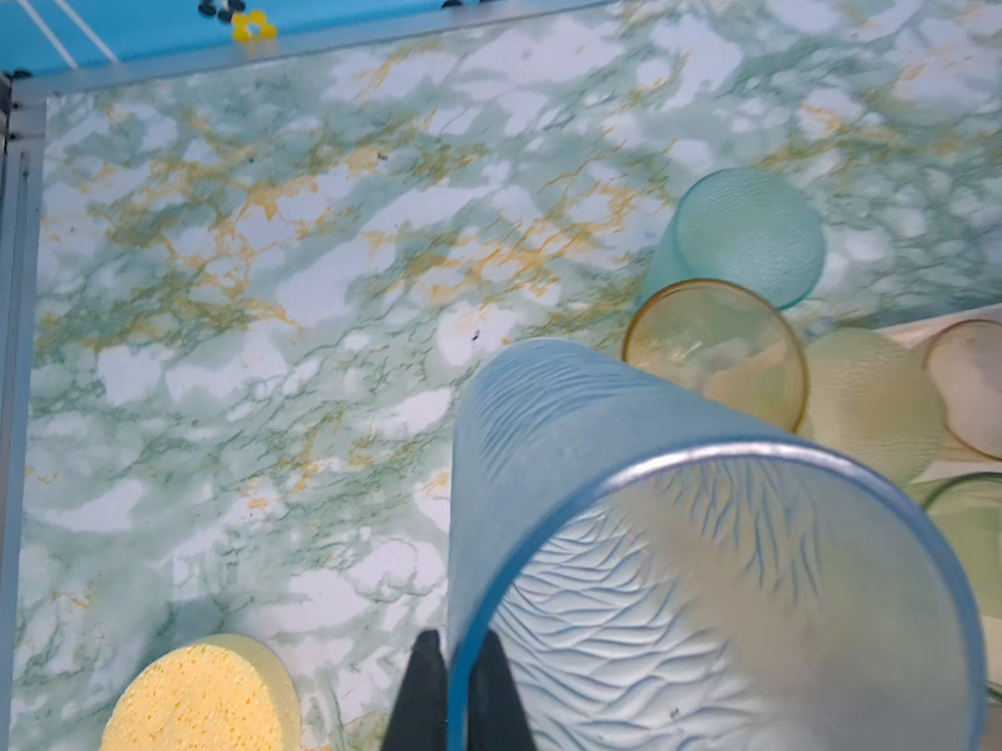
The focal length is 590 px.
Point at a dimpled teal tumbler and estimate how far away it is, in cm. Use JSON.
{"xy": [743, 235], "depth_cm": 32.0}
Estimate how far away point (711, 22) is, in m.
0.496
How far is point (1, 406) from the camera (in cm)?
43.3
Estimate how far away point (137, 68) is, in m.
0.513
